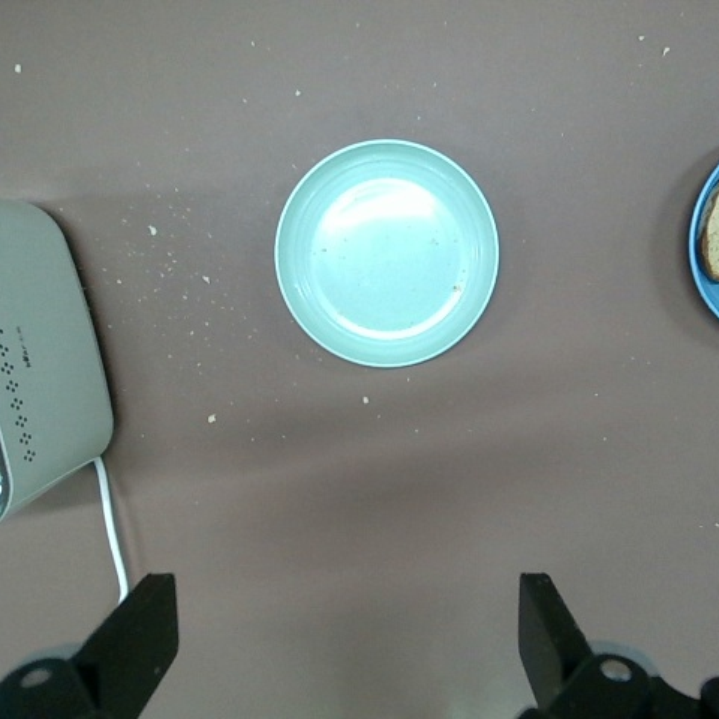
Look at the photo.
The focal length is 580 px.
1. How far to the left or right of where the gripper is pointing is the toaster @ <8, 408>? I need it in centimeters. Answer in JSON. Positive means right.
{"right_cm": -25.6}
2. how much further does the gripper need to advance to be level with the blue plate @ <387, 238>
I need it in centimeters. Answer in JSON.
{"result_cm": 37.9}
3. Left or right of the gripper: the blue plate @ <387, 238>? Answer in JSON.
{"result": "right"}
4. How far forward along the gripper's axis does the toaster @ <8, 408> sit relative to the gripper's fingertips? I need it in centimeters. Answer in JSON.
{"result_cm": 24.1}
